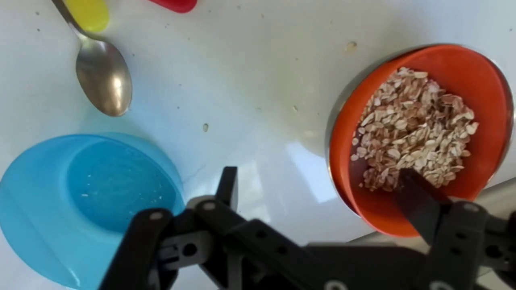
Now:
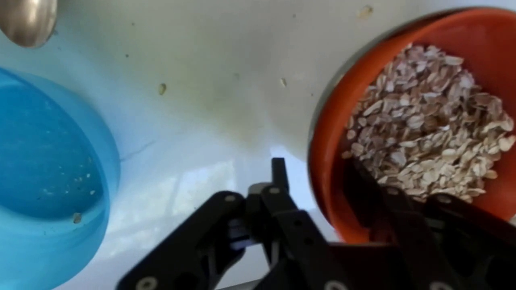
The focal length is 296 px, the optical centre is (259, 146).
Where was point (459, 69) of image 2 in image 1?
[426, 80]
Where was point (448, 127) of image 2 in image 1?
[426, 124]
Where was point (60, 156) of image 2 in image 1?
[139, 185]
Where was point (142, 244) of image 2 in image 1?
hidden
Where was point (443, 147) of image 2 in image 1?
[425, 139]
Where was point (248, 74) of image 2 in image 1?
[267, 106]
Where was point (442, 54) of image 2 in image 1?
[411, 72]
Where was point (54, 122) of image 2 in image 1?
[133, 162]
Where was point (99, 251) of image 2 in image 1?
hidden
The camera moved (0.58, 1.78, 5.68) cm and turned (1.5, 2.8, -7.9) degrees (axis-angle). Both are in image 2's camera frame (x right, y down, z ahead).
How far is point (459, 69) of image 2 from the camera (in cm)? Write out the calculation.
In image 1: (426, 80)
Lens distortion: small
Corrected for the turn = (426, 80) rotated by (-1.5, -2.8, 7.9) degrees = (413, 112)
Shift in x = 413 - 459 = -46 px
Pixels from centre = 413 - 259 = 154 px
Depth = (focal length * move right - pixels from centre * move ahead) / shift = (296 * 0.58 - 154 * 5.68) / (-46) = (171.68 - 874.72) / (-46) = -703.04 / (-46) = 15.3 cm
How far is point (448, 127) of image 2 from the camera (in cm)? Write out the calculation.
In image 1: (426, 124)
Lens distortion: small
Corrected for the turn = (426, 124) rotated by (-1.5, -2.8, 7.9) degrees = (408, 154)
Shift in x = 408 - 448 = -40 px
Pixels from centre = 408 - 259 = 149 px
Depth = (focal length * move right - pixels from centre * move ahead) / shift = (296 * 0.58 - 149 * 5.68) / (-40) = (171.68 - 846.32) / (-40) = -674.64 / (-40) = 16.9 cm
